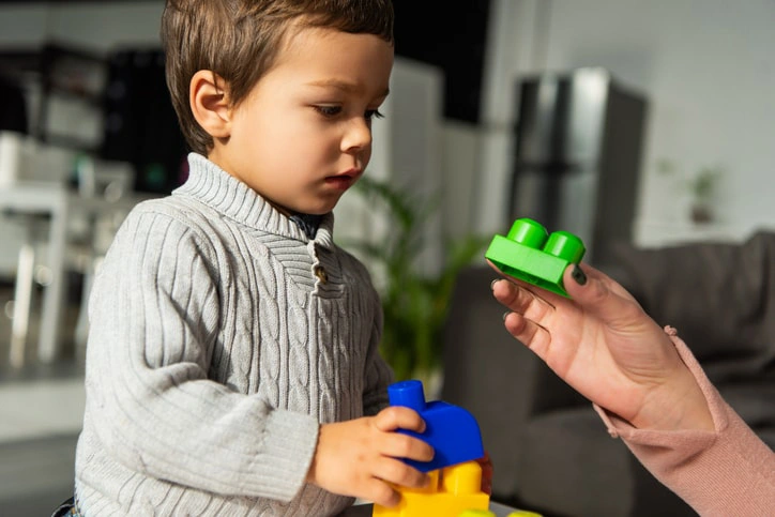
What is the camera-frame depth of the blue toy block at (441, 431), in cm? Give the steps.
Opposite edges: (417, 379), (437, 470)
Real size across the line of sight ≈ 7.6 cm
Apparent size = √((437 - 417)² + (470 - 379)²) = 93 px
Focal length ≈ 860 px
Distance from the camera = focal length · real size / apparent size = 860 · 7.6 / 93 = 70.3 cm
